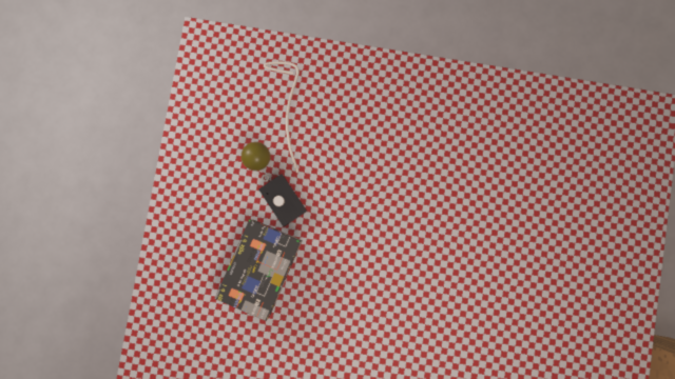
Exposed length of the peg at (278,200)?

1.7 centimetres

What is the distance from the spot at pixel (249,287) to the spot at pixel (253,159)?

28.0 centimetres

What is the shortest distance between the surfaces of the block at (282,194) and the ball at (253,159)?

3.2 centimetres

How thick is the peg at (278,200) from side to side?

2.2 centimetres

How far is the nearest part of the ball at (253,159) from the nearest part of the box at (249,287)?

11.0 centimetres

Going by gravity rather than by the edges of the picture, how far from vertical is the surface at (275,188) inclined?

90 deg

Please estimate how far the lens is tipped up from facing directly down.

4 deg

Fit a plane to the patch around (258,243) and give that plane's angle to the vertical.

90 deg

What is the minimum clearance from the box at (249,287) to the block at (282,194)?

1.2 centimetres

